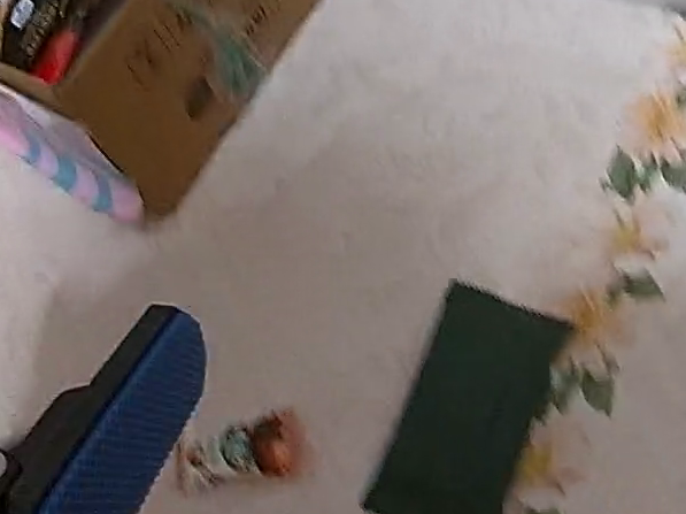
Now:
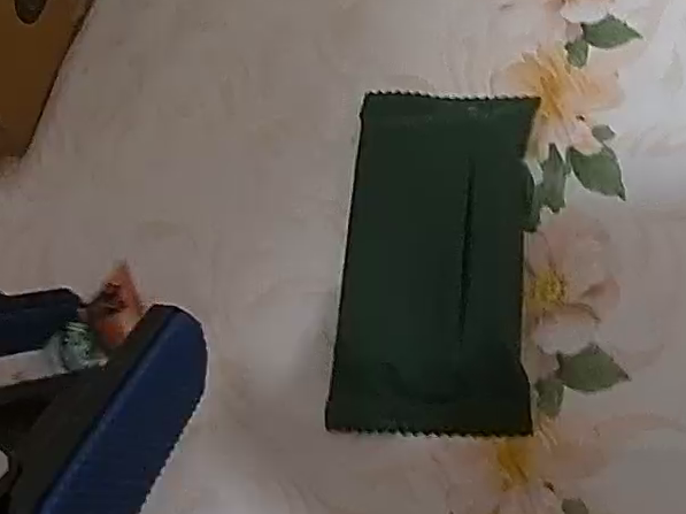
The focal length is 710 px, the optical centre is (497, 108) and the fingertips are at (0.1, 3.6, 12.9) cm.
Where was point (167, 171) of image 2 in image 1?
[288, 286]
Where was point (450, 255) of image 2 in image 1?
[479, 420]
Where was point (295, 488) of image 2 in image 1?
out of view
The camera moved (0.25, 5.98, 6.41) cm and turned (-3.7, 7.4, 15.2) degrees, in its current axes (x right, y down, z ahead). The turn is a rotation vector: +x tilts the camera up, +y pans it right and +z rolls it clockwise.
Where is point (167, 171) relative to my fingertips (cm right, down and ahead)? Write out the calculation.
Same point in image 1: (288, 286)
Lens distortion: too large to triangulate
Depth by eye ≈ 20.5 cm
Right of the camera ≈ -10.4 cm
Down from the camera ≈ 2.0 cm
Offset = (right, down, depth) - fingertips = (-10.4, 2.0, 20.5) - (0.1, 3.6, 12.9) = (-10.5, -1.6, 7.6) cm
Would the fingertips close on that exact spot? no
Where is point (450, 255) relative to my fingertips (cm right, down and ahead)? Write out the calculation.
Same point in image 1: (479, 420)
Lens distortion: too large to triangulate
Depth by eye ≈ 17.3 cm
Right of the camera = (x - centre x) · depth / focal length = (450 - 497) · 17.3 / 710 = -1.1 cm
Down from the camera = (y - centre y) · depth / focal length = (255 - 108) · 17.3 / 710 = 3.6 cm
Offset = (right, down, depth) - fingertips = (-1.1, 3.6, 17.3) - (0.1, 3.6, 12.9) = (-1.2, 0.0, 4.4) cm
Would the fingertips close on that exact spot? no
